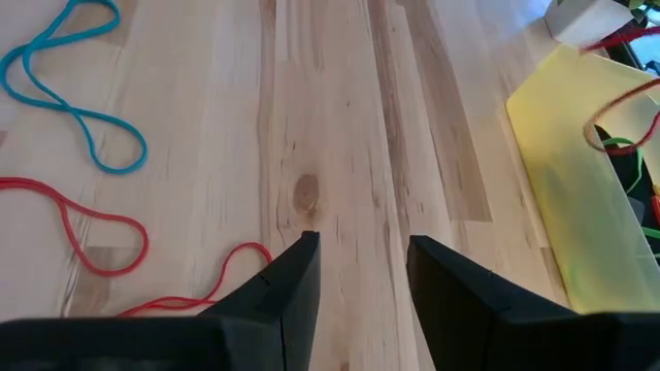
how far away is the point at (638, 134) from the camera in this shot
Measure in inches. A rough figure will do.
Approximately 15 inches.
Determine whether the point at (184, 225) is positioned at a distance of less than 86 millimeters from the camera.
no
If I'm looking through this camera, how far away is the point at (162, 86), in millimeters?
204 millimeters or so.
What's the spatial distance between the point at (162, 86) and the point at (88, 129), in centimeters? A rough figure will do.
roughly 5 centimeters
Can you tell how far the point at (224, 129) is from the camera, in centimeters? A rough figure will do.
The depth is 21 centimeters.
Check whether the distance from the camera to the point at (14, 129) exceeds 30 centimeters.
no
